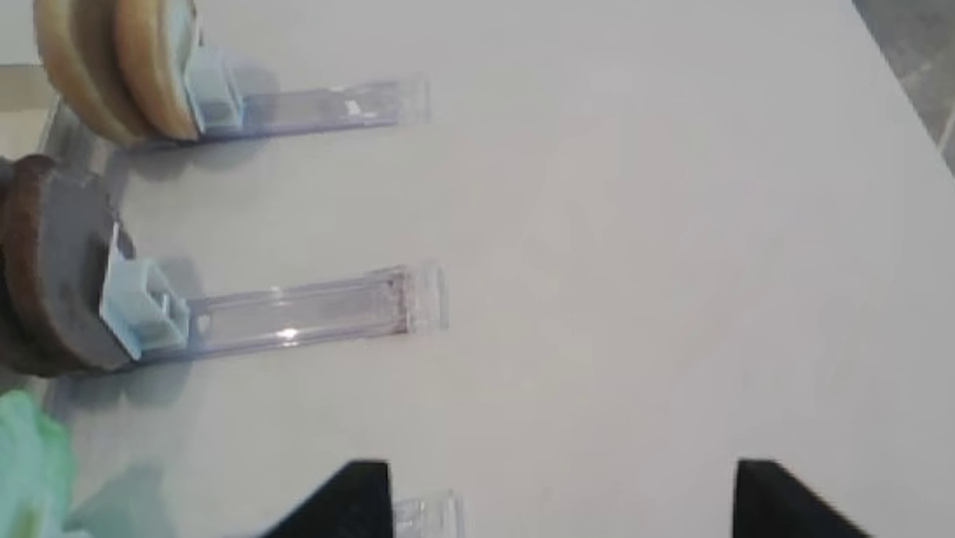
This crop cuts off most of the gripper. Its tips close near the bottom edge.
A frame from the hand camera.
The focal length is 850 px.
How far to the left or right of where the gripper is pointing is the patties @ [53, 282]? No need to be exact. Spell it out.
Nineteen centimetres to the left.
